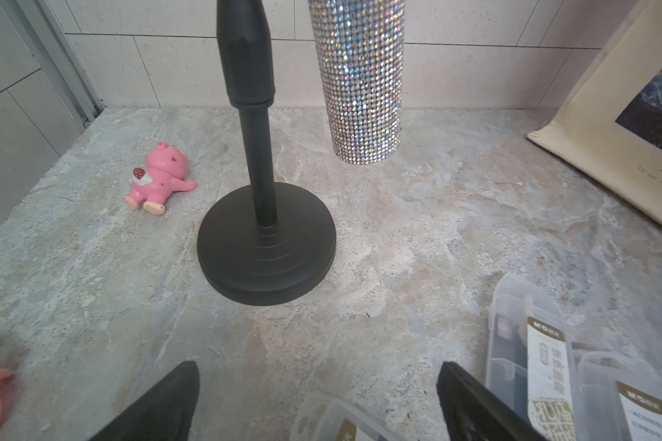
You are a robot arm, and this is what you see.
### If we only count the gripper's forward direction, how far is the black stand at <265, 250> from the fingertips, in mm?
102 mm forward.

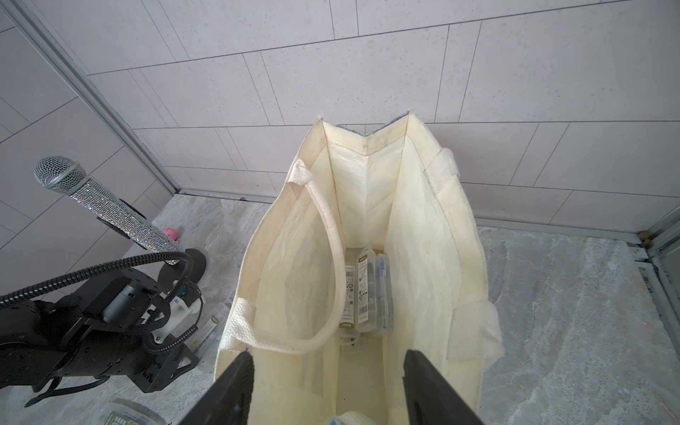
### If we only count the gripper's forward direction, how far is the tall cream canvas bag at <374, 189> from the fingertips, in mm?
276 mm forward.

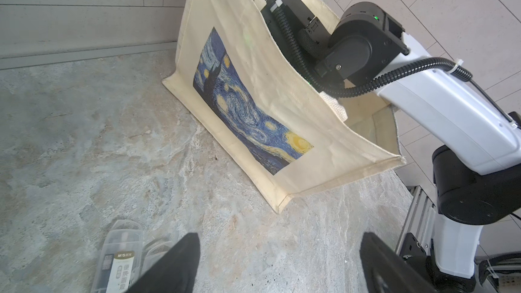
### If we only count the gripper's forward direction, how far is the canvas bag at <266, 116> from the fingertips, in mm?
196 mm forward.

